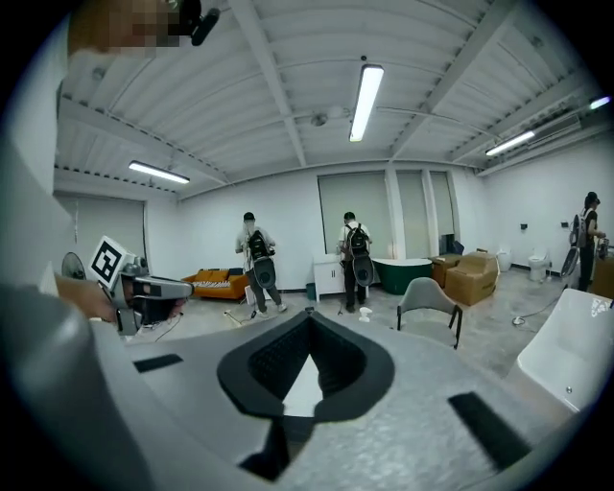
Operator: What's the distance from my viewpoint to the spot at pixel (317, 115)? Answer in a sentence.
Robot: The range from the camera to the spot at pixel (317, 115) is 1.35 m.
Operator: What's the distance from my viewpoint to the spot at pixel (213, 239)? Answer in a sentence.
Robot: The range from the camera to the spot at pixel (213, 239) is 3.38 m.
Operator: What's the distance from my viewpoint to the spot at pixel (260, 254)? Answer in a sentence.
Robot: The range from the camera to the spot at pixel (260, 254) is 2.09 m.
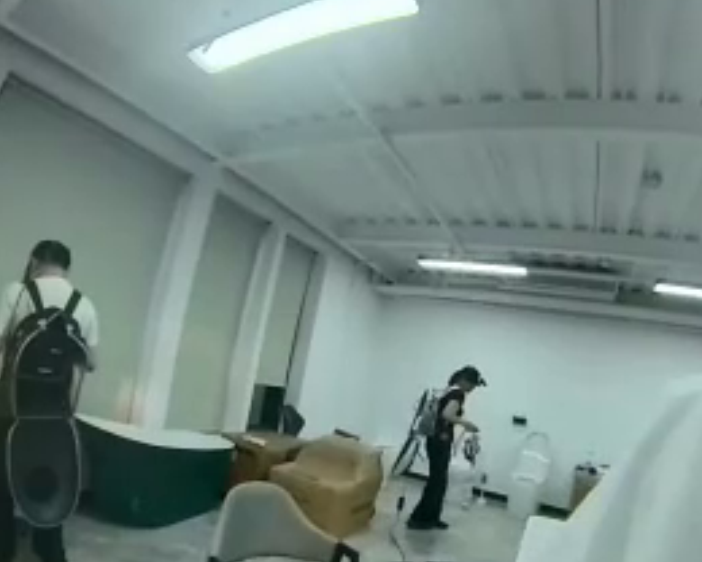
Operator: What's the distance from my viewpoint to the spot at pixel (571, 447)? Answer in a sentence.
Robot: The range from the camera to the spot at pixel (571, 447) is 3.88 m.
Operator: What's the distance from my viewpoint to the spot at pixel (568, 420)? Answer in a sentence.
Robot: The range from the camera to the spot at pixel (568, 420) is 3.98 m.
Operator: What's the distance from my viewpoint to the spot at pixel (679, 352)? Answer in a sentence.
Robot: The range from the camera to the spot at pixel (679, 352) is 3.66 m.
